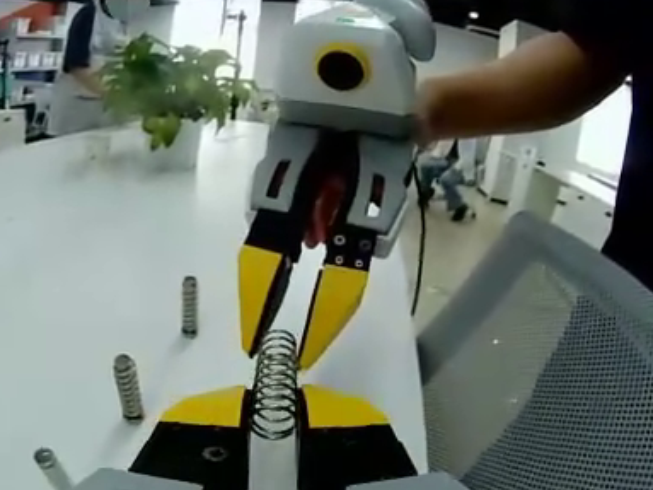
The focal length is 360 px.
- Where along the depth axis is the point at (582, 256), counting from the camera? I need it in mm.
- About 239 millimeters.
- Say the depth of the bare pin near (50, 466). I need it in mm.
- 108 millimeters from the camera.
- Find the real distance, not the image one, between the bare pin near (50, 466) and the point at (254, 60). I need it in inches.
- Around 221.9 inches, point to point.
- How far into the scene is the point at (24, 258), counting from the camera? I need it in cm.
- 33.7 centimeters.
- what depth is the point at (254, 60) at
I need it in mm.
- It's about 4863 millimeters away.
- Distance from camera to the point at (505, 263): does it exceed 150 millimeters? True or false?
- true
